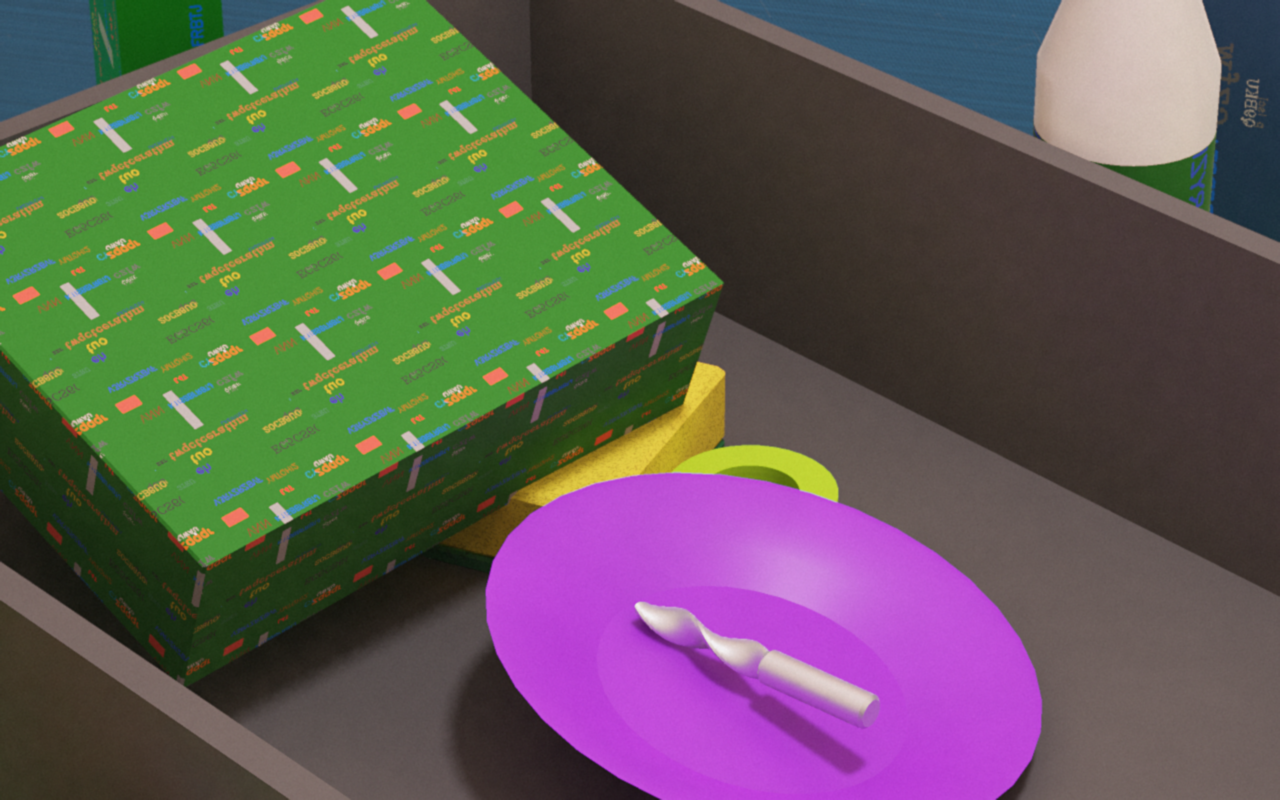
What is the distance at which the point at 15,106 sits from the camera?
75.40 inches

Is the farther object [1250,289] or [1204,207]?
[1204,207]

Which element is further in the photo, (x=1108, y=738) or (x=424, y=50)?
(x=424, y=50)

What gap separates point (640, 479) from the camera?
46.45 inches

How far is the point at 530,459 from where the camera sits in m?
1.184

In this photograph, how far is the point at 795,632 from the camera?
1159 millimetres

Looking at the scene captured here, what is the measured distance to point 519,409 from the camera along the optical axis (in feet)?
3.784

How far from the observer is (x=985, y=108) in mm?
1771

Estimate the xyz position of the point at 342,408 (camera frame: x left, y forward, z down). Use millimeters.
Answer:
(90, 1128, 3)

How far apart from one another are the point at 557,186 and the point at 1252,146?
0.262 m

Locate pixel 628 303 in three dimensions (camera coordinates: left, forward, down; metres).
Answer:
(0.004, 1.181, -0.030)

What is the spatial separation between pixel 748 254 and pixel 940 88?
1.506 feet

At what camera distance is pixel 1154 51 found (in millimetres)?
1200

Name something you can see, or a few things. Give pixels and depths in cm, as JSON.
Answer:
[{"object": "plate", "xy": [775, 597], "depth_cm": 117.2}]

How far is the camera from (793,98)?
1286 mm

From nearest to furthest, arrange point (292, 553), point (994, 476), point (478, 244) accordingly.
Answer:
1. point (292, 553)
2. point (478, 244)
3. point (994, 476)

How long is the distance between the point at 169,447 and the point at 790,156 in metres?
0.290

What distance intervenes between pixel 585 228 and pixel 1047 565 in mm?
186
